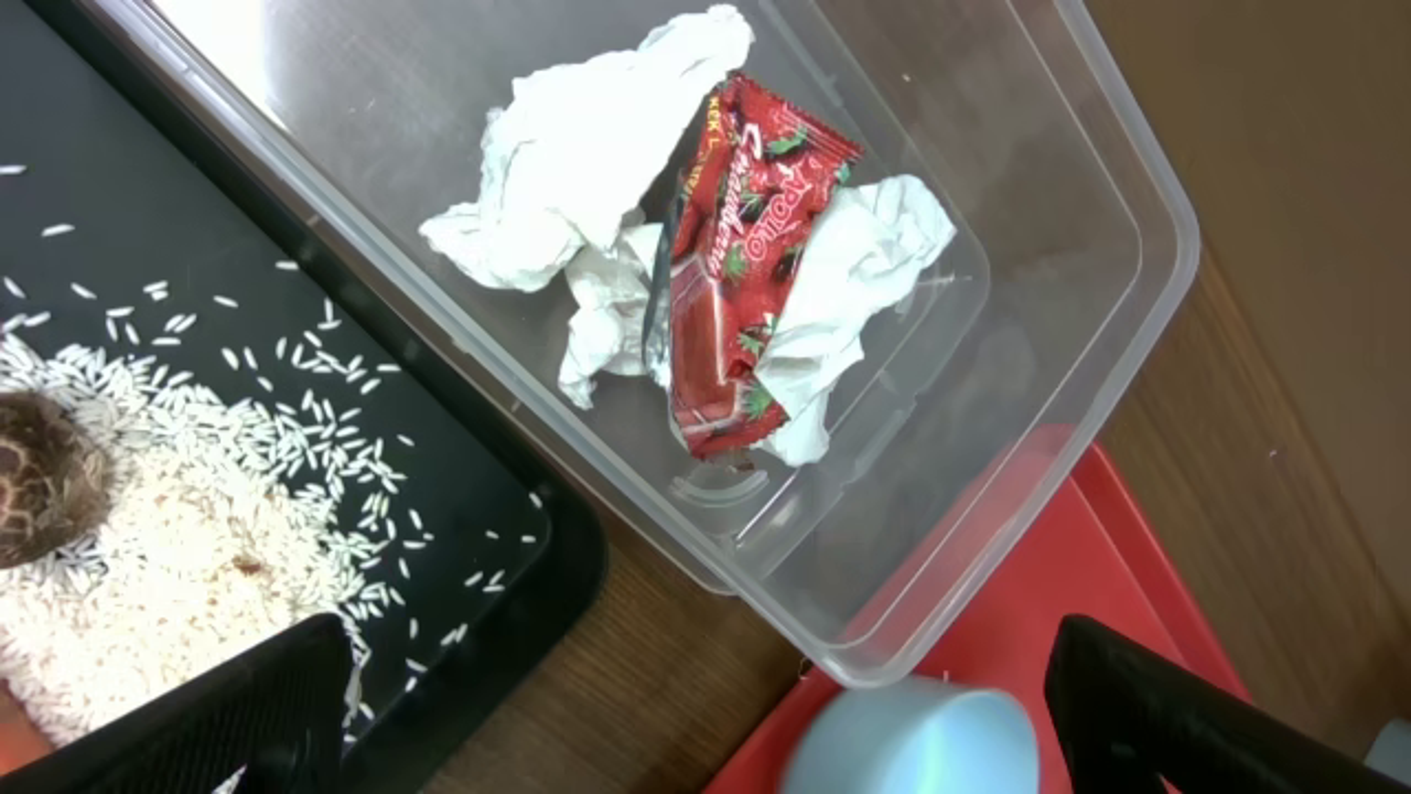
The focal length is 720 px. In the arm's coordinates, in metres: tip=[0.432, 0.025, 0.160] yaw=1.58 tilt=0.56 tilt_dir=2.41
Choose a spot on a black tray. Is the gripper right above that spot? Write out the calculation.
Black tray: at (111, 184)
Spot straight below the gripper: (512, 470)
Gap right in the image ≈ -0.111 m
Gap up in the image ≈ 0.087 m
Image right, in the arm's axes = (cos(yaw), sin(yaw)) = (cos(1.58), sin(1.58)) = (-0.009, 1.000)
Image up, in the arm's axes = (-sin(yaw), cos(yaw)) = (-1.000, -0.009)
Move = gap right × image right + gap up × image up = -0.111 × (-0.009, 1.000) + 0.087 × (-1.000, -0.009) = (-0.086, -0.112) m
New position = tip + move = (0.432, 0.025) + (-0.086, -0.112) = (0.346, -0.087) m
Distance to move = √((-0.086)² + (-0.112)²) = 0.141 m
Lined up (within 0.02 m)? 0.141 ≥ 0.02, so no
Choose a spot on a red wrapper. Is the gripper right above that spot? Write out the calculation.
Red wrapper: at (772, 164)
Spot straight below the gripper: (512, 470)
Gap right in the image ≈ 0.080 m
Gap up in the image ≈ 0.105 m
Image right, in the arm's axes = (cos(yaw), sin(yaw)) = (cos(1.58), sin(1.58)) = (-0.009, 1.000)
Image up, in the arm's axes = (-sin(yaw), cos(yaw)) = (-1.000, -0.009)
Move = gap right × image right + gap up × image up = 0.080 × (-0.009, 1.000) + 0.105 × (-1.000, -0.009) = (-0.106, 0.079) m
New position = tip + move = (0.432, 0.025) + (-0.106, 0.079) = (0.326, 0.104) m
Distance to move = √((-0.106)² + 0.079²) = 0.132 m
Lined up (within 0.02 m)? 0.132 ≥ 0.02, so no
